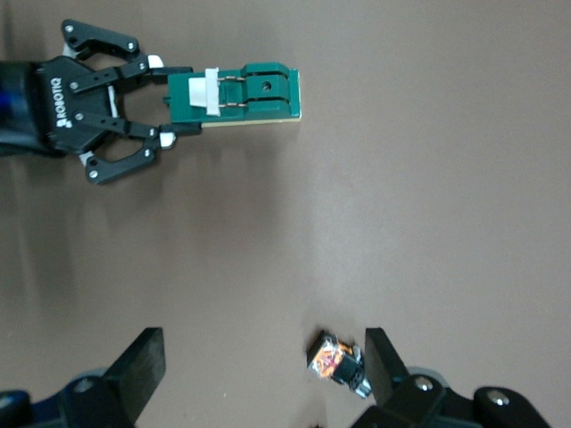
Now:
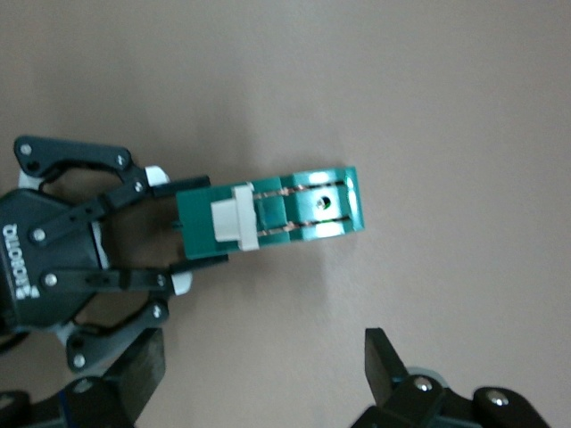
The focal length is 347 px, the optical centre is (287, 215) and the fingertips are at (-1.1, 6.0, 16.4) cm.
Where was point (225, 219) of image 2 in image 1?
[197, 90]
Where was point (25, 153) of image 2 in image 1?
[68, 30]
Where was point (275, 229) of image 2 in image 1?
[232, 104]
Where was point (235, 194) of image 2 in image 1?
[205, 73]
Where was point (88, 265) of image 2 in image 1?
[104, 112]
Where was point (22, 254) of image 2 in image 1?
[63, 98]
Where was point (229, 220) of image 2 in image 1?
[200, 91]
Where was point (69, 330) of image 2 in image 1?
[88, 155]
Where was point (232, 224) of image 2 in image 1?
[202, 94]
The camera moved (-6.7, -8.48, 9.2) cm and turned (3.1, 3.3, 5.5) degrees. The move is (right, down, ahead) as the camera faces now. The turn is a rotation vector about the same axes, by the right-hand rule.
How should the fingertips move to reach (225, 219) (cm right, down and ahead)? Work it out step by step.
Same point in image 1: (197, 90)
Lens distortion: small
Corrected for the turn = (197, 90) rotated by (-3.1, -3.3, -5.5) degrees = (166, 119)
Shift in y = 119 − 219 = -100 px
Pixels from centre = 119 − 215 = -96 px
Depth = (focal length × move down − pixels from centre × move ahead) / shift = (347 × (-8.48) − (-96) × 9.2) / (-100) = (-2942.56 − (-883.2)) / (-100) = -2059.36 / (-100) = 20.6 cm
Right of the camera = (x − centre x) × depth / focal length = (225 − 287) × 20.6 / 347 = -3.7 cm
Down from the camera = (y − centre y) × depth / focal length = (219 − 215) × 20.6 / 347 = 0.2 cm
From the fingertips = (right, down, depth) − fingertips = (-3.7, 0.2, 20.6) − (-1.1, 6.0, 16.4) = (-2.6, -5.8, 4.2) cm
Is that point where the fingertips would close? no
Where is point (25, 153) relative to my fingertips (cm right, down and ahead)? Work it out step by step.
Same point in image 1: (68, 30)
Lens distortion: small
Corrected for the turn = (68, 30) rotated by (-3.1, -3.3, -5.5) degrees = (29, 69)
Shift in y = 69 − 153 = -84 px
Pixels from centre = 69 − 215 = -146 px
Depth = (focal length × move down − pixels from centre × move ahead) / shift = (347 × (-8.48) − (-146) × 9.2) / (-84) = (-2942.56 − (-1343.2)) / (-84) = -1599.36 / (-84) = 19.0 cm
Right of the camera ≈ -14.6 cm
Down from the camera ≈ -3.4 cm
From the fingertips = (right, down, depth) − fingertips = (-14.6, -3.4, 19.0) − (-1.1, 6.0, 16.4) = (-13.5, -9.4, 2.6) cm
Is that point where the fingertips would close? no
